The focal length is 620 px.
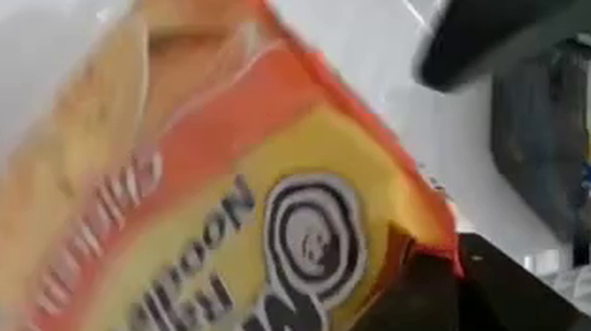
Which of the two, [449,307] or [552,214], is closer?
[449,307]

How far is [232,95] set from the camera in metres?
0.12

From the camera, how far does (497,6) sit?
15.4cm

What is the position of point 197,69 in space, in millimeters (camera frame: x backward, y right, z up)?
(-131, -20, 20)

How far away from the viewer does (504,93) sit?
51.2 centimetres

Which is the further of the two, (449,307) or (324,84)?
(324,84)

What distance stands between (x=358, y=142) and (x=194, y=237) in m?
0.04

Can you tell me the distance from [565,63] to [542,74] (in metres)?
0.02

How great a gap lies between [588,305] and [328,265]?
36.9cm

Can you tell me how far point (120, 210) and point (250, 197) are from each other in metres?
0.03

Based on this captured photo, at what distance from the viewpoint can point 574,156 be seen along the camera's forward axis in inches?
17.91

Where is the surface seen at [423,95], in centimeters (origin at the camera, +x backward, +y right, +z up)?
(-42.9, 9.2, 5.0)

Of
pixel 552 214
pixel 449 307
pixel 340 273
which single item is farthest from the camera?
pixel 552 214

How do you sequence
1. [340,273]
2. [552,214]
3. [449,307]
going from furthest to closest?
[552,214] > [340,273] > [449,307]

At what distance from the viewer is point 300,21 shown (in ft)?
1.11

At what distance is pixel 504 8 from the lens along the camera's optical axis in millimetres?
153

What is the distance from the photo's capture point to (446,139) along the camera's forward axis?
43.9cm

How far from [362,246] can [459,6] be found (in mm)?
85

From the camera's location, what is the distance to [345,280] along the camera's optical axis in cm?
10.3

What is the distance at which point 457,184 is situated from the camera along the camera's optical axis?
438mm

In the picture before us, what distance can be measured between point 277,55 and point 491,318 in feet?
0.22

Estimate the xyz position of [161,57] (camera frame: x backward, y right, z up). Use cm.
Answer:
(-13.8, -2.8, 2.3)
